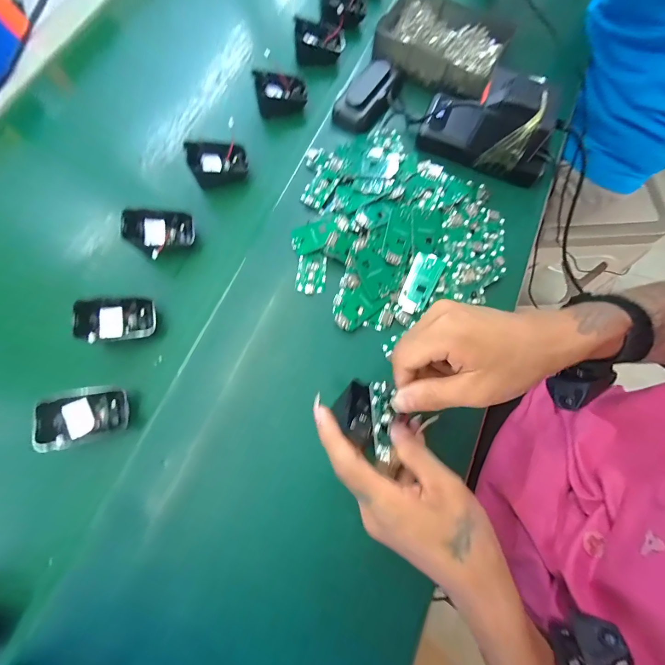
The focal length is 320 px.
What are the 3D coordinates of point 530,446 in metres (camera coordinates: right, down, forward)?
(0.231, 0.133, 0.374)

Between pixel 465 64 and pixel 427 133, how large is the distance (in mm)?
133

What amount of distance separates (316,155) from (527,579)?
20.64 inches

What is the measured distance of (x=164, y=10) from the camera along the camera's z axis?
2.258ft

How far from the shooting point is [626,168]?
0.521 metres

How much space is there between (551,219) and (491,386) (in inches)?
23.51

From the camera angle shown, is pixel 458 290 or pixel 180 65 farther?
pixel 180 65

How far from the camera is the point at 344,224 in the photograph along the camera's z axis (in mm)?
350

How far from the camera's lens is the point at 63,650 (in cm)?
27.1

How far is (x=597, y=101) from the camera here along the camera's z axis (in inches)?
18.93

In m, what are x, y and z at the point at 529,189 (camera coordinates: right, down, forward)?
(0.245, -0.178, 0.402)

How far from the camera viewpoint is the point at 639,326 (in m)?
0.253

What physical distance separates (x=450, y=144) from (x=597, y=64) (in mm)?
306

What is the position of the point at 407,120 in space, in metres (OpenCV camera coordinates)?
(0.095, -0.270, 0.410)

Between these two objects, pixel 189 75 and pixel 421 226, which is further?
pixel 189 75

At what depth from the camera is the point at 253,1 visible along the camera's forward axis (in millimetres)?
825

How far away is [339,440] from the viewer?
214 millimetres

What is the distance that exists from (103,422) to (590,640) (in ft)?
1.364

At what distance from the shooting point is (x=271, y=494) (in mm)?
417

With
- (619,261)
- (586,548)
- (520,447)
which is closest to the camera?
(586,548)

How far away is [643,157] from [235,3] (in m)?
0.949

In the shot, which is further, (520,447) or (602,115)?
(602,115)

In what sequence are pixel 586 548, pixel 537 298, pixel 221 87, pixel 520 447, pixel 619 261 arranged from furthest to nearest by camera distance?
pixel 537 298 > pixel 619 261 > pixel 221 87 > pixel 520 447 > pixel 586 548
